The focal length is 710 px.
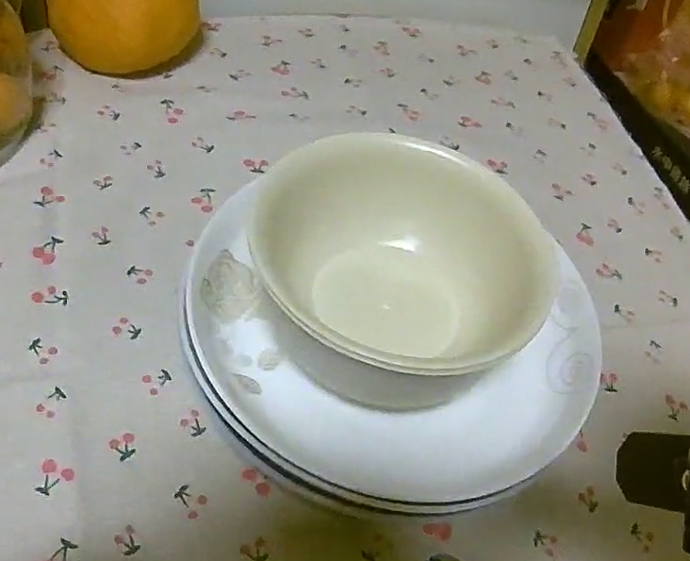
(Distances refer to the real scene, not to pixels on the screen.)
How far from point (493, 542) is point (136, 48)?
33.5 centimetres

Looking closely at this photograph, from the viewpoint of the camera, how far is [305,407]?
0.268 metres

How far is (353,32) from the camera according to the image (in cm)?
50.9

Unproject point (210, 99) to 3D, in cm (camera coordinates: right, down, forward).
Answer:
(-7.8, -11.3, 42.1)

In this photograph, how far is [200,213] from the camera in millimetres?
356

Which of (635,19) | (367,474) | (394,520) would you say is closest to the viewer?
(367,474)

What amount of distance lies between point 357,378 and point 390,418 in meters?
0.035

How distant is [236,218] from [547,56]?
1.167ft

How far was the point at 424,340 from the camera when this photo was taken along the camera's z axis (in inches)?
11.13

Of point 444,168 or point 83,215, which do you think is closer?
point 444,168

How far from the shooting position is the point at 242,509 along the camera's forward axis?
0.257m

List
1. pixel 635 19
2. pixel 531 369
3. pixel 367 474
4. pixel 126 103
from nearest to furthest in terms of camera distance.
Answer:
pixel 367 474 → pixel 531 369 → pixel 126 103 → pixel 635 19

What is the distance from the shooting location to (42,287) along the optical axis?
0.305 meters

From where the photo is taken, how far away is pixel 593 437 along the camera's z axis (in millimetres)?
314

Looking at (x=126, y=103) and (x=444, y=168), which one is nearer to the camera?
(x=444, y=168)

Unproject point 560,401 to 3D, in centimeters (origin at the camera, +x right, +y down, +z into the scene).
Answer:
(8.9, 4.6, 27.7)

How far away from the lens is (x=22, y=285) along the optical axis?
302 mm

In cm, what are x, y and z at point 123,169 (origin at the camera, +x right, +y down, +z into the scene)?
(-11.7, -6.3, 36.6)

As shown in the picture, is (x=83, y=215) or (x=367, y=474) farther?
(x=83, y=215)

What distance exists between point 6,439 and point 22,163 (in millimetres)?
167

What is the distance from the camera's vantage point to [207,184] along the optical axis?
1.215 ft

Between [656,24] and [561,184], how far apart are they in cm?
41.8

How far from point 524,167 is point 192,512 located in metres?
0.301
